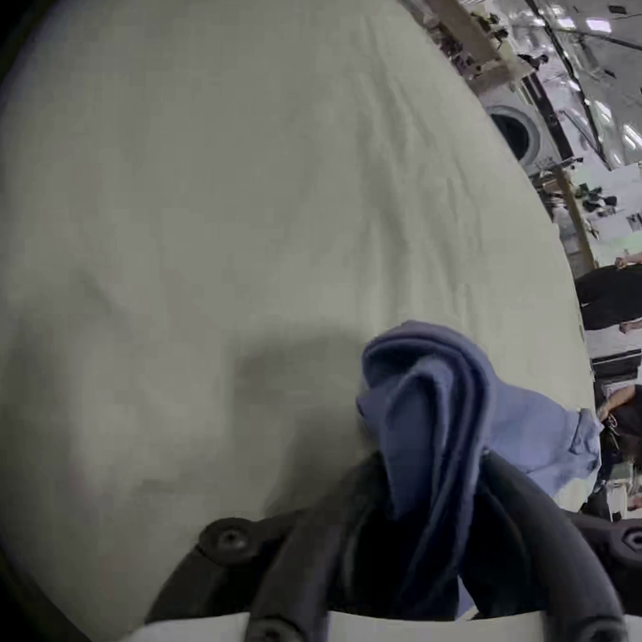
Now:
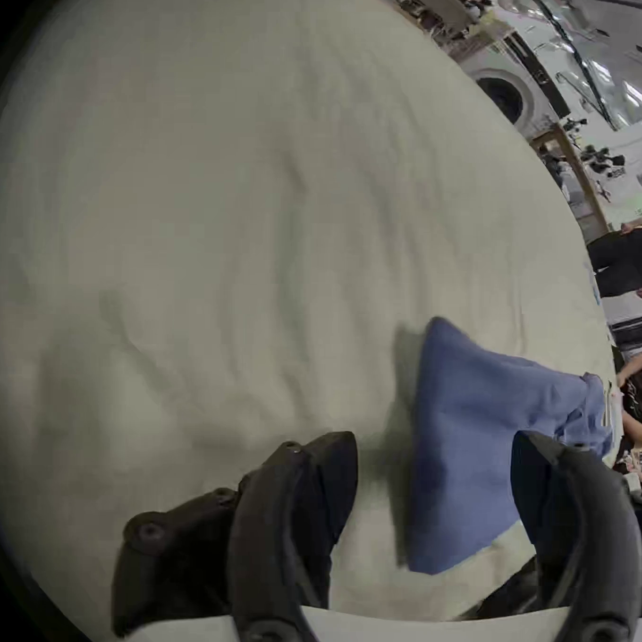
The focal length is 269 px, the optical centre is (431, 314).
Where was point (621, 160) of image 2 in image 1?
[613, 200]
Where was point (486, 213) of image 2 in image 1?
[508, 264]
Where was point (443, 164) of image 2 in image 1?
[480, 219]
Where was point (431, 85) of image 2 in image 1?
[465, 133]
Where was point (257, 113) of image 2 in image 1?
[354, 159]
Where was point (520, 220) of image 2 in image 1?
[530, 267]
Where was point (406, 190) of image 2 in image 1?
[461, 248]
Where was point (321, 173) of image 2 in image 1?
[408, 231]
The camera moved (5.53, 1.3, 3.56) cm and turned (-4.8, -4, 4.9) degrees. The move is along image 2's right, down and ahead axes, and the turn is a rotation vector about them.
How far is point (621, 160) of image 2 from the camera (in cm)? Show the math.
Same point in image 1: (613, 200)
Lens distortion: too large to triangulate
Estimated depth ≈ 316.4 cm
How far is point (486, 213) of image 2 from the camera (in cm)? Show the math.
Same point in image 1: (508, 264)
Lens distortion: too large to triangulate
Estimated depth ≈ 29.2 cm
